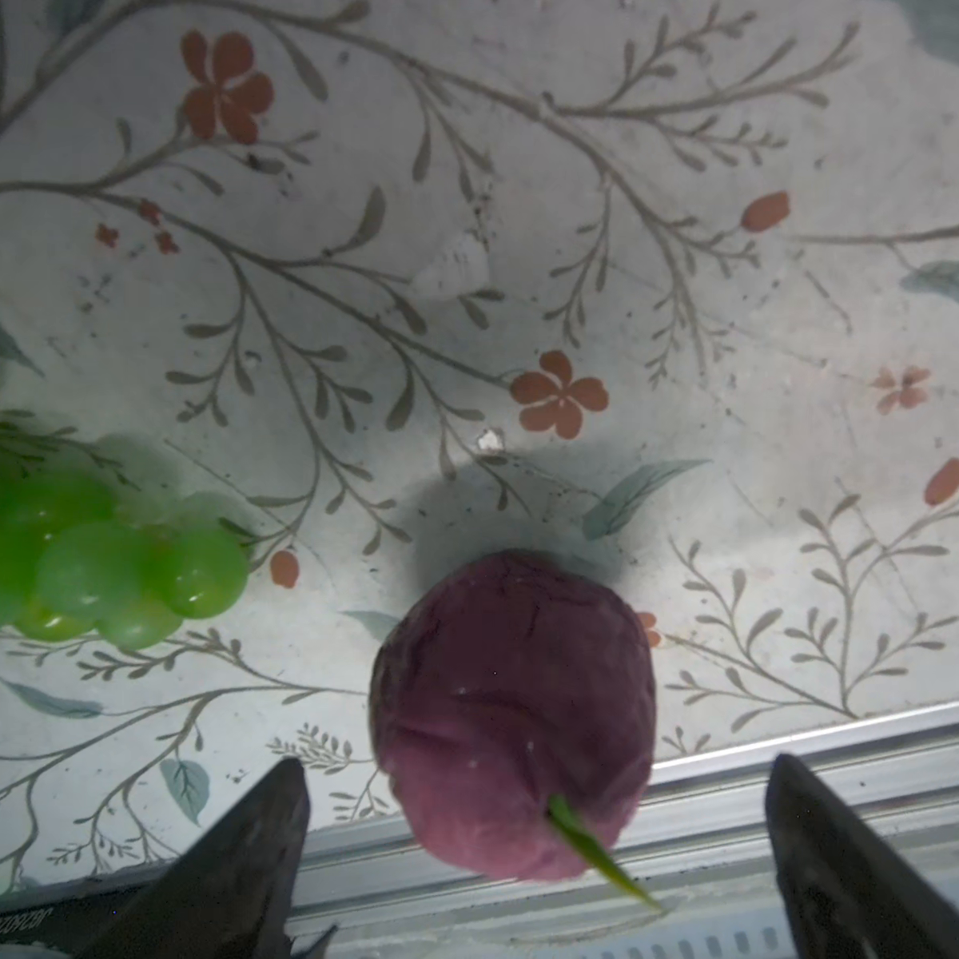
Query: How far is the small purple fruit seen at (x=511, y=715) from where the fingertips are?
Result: 1.6 cm
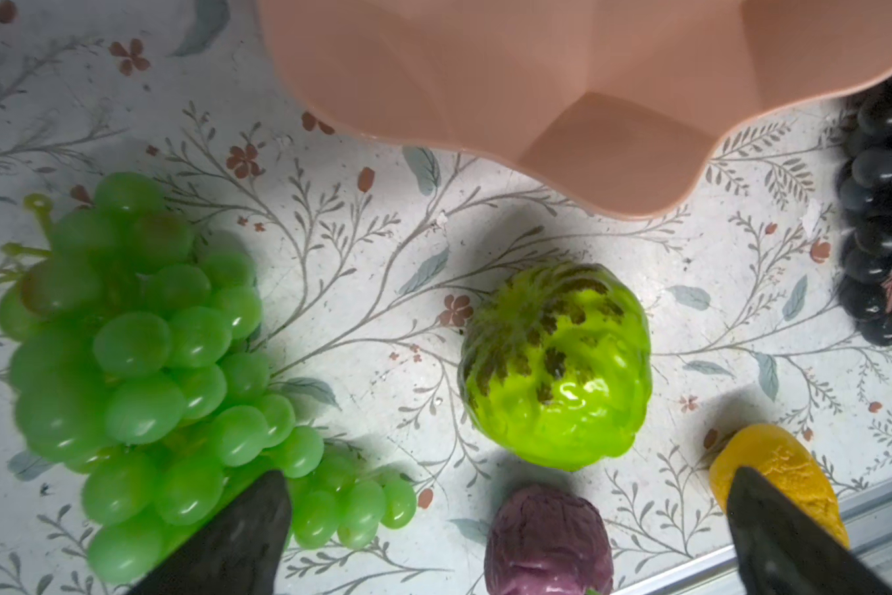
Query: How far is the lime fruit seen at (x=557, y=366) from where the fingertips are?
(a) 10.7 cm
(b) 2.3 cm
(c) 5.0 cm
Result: c
